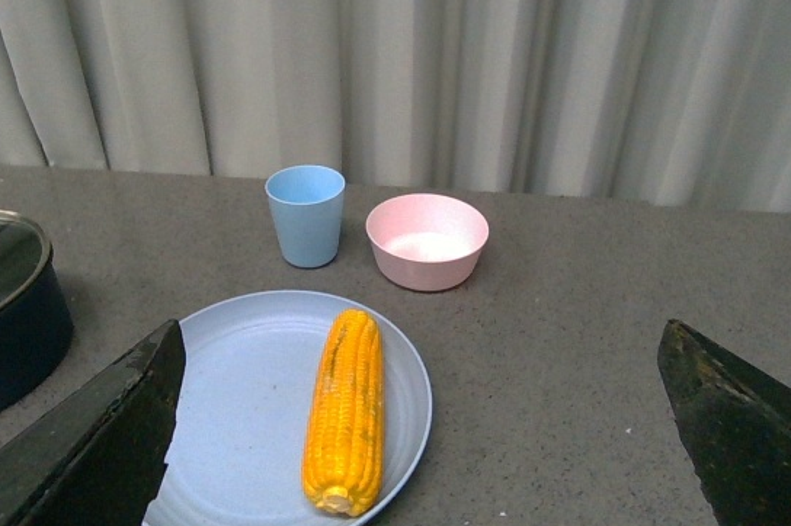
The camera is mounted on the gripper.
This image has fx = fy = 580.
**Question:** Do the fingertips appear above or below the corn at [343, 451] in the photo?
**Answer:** The fingertips appear above the corn at [343, 451] in the photo.

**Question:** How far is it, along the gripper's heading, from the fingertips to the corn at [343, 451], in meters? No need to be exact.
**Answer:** That'd be 0.15 m.

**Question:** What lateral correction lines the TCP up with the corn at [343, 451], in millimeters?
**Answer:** 20 mm left, approximately.

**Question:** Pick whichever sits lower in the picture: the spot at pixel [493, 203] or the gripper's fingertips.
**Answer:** The gripper's fingertips are lower in the picture.

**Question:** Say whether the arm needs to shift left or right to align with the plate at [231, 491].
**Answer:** That's left.

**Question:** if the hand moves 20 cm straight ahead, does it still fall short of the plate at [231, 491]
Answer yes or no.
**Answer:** no

